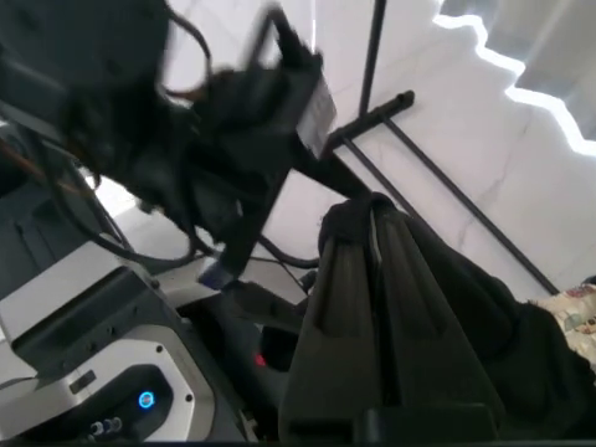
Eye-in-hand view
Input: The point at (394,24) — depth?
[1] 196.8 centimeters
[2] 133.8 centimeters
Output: 2
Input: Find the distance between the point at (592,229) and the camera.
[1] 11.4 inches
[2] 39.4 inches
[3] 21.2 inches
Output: 2
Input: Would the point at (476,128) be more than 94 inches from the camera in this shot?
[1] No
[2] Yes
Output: 1
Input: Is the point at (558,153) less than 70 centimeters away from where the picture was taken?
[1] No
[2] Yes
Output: 1
